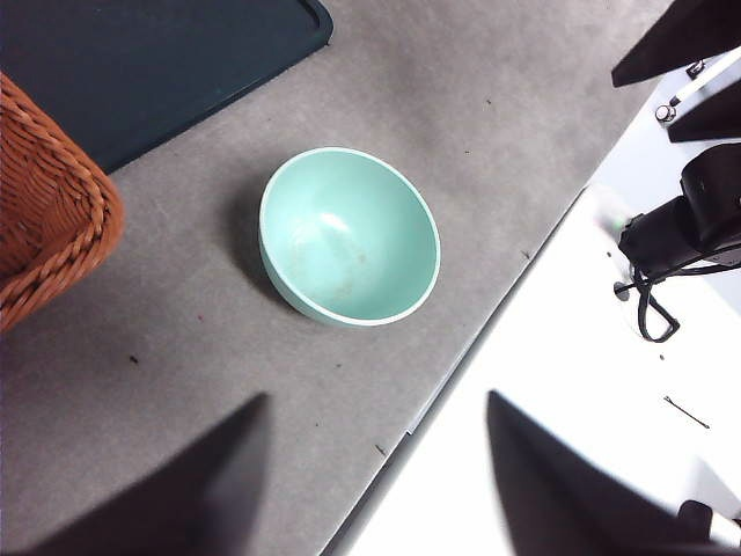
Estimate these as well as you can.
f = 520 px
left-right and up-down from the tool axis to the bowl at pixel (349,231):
Left: 23 millimetres / down: 28 millimetres
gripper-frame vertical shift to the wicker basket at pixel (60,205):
Up: 12 millimetres
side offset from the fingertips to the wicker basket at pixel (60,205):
Left: 162 millimetres
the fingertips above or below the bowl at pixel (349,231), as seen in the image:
Below
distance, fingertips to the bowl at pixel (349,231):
260 millimetres
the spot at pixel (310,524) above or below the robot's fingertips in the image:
Below
